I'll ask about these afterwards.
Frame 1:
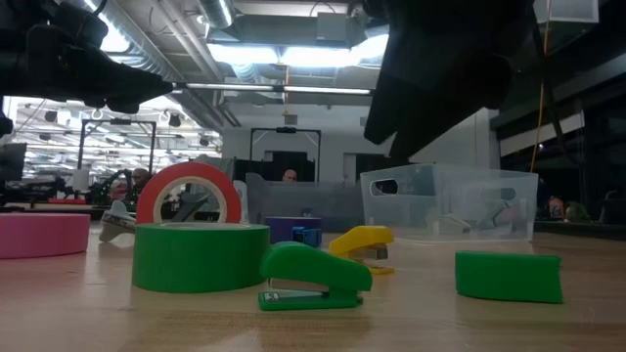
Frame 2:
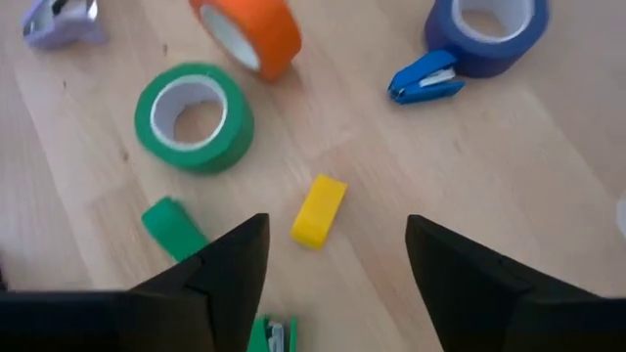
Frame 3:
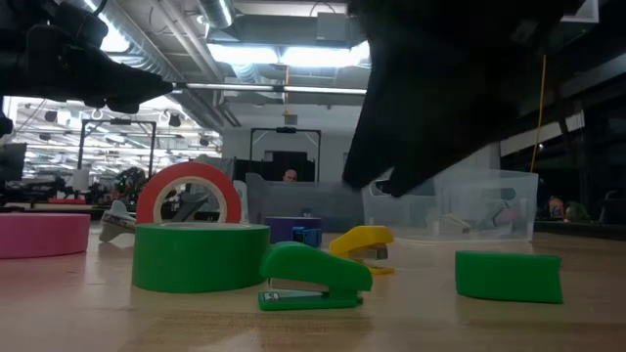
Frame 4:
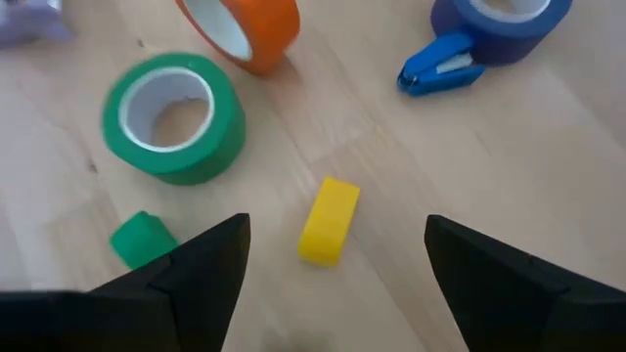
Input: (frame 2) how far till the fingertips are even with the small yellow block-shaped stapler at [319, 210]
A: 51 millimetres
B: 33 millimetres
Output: A
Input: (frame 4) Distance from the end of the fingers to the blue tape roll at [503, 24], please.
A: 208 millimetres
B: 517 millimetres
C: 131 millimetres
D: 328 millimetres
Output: C
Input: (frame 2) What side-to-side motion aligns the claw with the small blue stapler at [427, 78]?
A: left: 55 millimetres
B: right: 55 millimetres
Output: B
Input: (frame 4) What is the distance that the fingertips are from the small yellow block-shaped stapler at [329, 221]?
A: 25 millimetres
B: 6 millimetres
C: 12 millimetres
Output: A
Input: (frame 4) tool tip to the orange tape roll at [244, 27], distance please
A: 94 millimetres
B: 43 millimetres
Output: A
